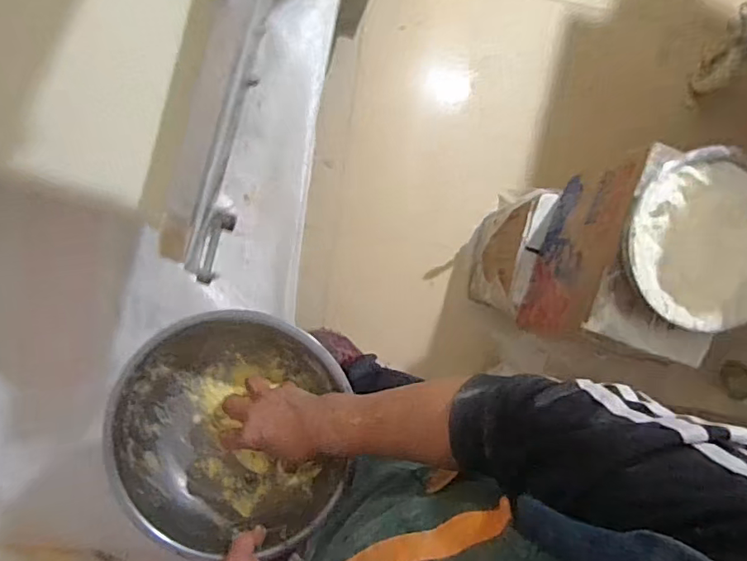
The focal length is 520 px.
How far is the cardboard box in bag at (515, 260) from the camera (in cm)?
114.1
